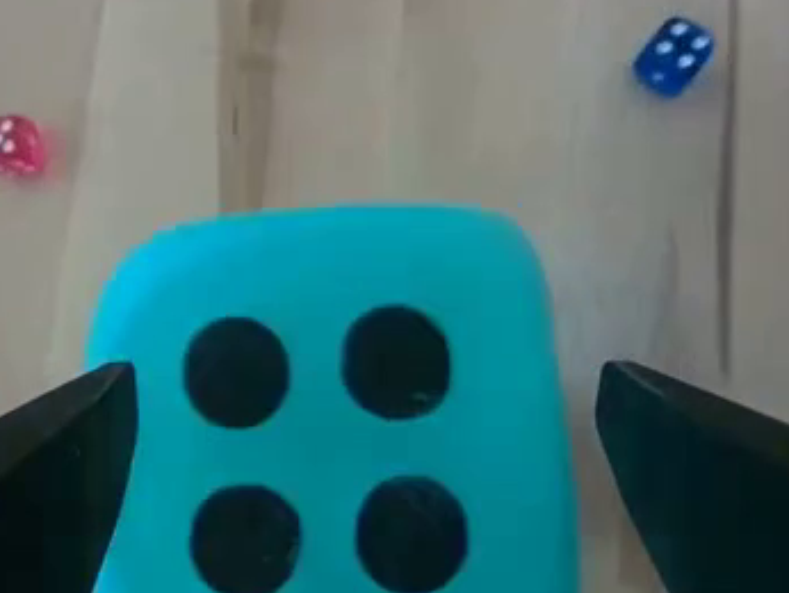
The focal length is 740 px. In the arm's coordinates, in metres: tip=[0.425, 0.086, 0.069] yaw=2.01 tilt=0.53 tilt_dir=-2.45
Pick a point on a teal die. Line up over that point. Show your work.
Teal die: pixel (347, 527)
Going straight down, the gripper lands at: (374, 388)
Gap right in the image ≈ -0.005 m
Gap up in the image ≈ -0.020 m
Image right, in the arm's axes = (cos(yaw), sin(yaw)) = (cos(2.01), sin(2.01)) = (-0.425, 0.905)
Image up, in the arm's axes = (-sin(yaw), cos(yaw)) = (-0.905, -0.425)
Move = gap right · image right + gap up · image up = -0.005 · (-0.425, 0.905) + (-0.020) · (-0.905, -0.425) = (0.020, 0.004) m
New position = tip + move = (0.425, 0.086) + (0.020, 0.004) = (0.445, 0.090) m
Distance to move = √(0.020² + 0.004²) = 0.02040 m
Lined up before the move (within 0.02 m)? 0.02040 ≥ 0.02, so no
